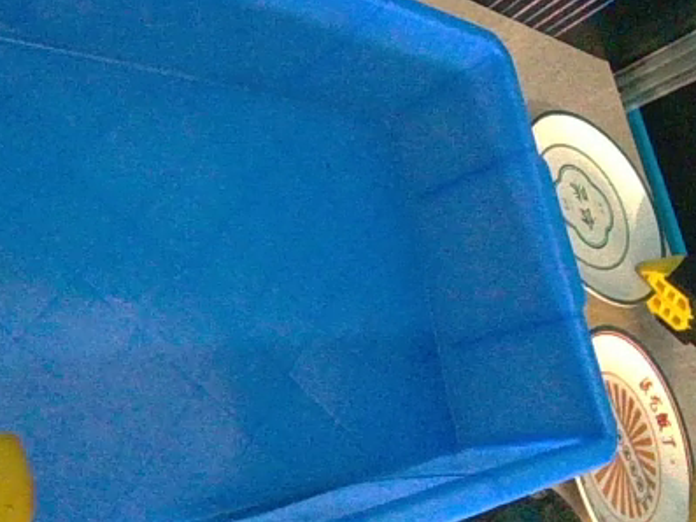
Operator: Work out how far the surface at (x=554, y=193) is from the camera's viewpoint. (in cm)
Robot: 38.3 centimetres or so.
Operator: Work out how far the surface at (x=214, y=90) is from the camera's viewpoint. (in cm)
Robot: 35.6 centimetres or so.
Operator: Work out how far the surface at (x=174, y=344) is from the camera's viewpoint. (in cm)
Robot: 30.2 centimetres or so.
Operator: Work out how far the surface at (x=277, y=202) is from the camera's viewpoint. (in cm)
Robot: 36.5 centimetres or so.
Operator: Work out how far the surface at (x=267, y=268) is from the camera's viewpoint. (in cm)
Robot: 34.7 centimetres or so.
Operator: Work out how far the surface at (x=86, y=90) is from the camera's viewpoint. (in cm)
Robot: 30.8 centimetres or so.
